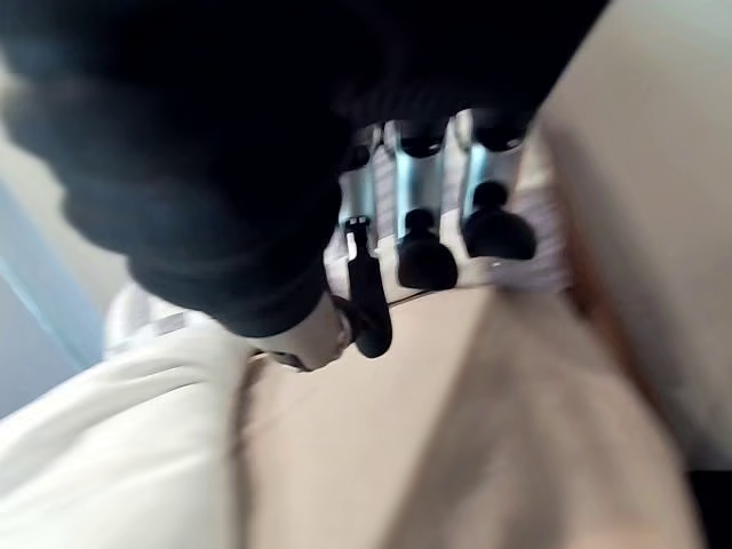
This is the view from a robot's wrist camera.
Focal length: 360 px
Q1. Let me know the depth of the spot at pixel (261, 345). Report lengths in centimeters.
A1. Depth: 9.6 cm.

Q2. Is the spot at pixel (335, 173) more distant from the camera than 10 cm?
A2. no

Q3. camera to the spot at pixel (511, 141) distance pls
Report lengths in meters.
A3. About 0.118 m.

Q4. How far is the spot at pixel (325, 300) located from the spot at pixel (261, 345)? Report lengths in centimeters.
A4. Roughly 2.1 cm.

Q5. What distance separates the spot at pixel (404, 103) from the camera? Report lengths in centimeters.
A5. Roughly 6.9 cm from the viewpoint.

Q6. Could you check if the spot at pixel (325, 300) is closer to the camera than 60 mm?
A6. no

